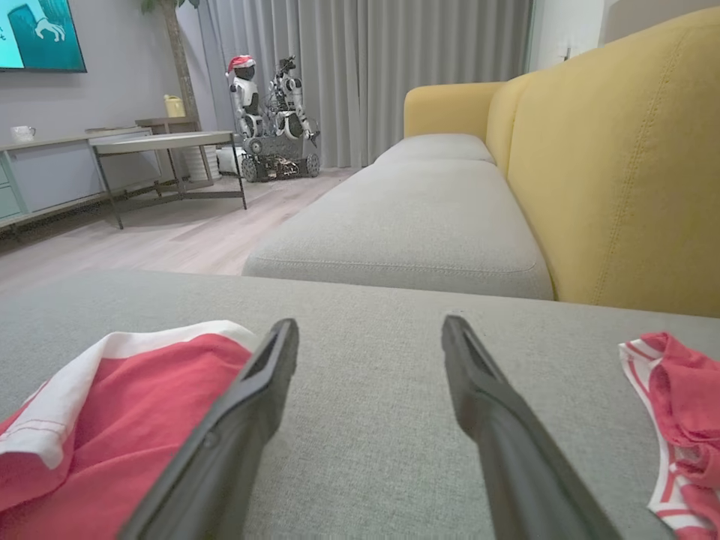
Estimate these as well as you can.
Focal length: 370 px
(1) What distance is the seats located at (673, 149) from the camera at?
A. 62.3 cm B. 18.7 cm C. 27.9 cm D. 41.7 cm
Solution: D
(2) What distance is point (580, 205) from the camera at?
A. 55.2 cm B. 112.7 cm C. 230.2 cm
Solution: A
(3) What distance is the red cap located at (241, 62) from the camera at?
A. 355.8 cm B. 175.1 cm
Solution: A
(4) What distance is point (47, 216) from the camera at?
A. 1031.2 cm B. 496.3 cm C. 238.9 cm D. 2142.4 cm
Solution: C
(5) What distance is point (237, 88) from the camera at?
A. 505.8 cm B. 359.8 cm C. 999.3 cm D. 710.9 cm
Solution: B
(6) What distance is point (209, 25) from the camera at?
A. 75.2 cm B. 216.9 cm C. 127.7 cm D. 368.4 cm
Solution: D
